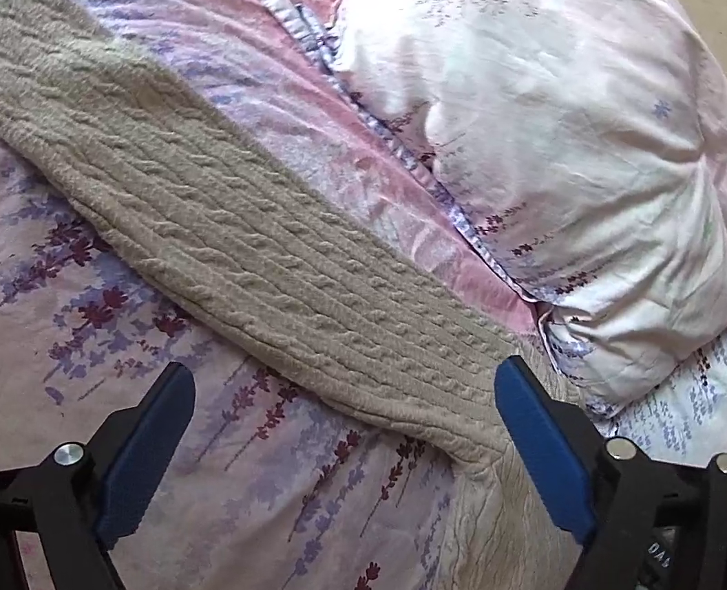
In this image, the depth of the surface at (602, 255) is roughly 0.33 meters.
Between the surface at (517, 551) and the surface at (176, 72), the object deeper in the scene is the surface at (517, 551).
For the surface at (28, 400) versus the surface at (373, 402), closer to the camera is the surface at (28, 400).
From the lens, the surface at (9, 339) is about 0.10 meters away.
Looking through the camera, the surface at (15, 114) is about 0.11 meters away.
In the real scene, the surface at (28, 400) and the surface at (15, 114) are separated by 0.10 meters, point to point.
